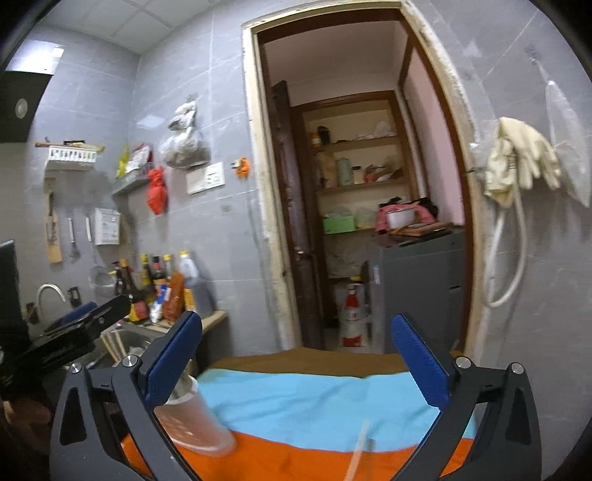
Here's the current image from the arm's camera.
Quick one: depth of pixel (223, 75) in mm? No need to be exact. 696 millimetres
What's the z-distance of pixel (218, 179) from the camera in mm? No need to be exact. 755 millimetres
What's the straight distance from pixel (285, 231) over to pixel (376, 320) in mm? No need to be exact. 835 millimetres
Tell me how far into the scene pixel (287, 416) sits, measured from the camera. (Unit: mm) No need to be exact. 288 millimetres
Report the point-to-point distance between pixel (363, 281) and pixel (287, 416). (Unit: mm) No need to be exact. 1492 millimetres
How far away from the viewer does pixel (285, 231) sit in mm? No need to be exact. 801 millimetres
